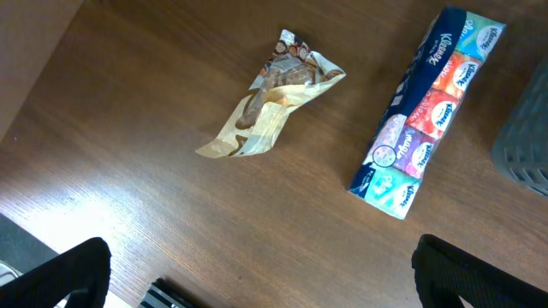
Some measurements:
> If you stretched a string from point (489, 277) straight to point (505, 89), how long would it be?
about 43.3cm
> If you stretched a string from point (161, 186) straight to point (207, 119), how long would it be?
about 12.5cm
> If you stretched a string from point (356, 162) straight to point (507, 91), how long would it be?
about 22.7cm
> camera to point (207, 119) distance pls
about 42.5cm
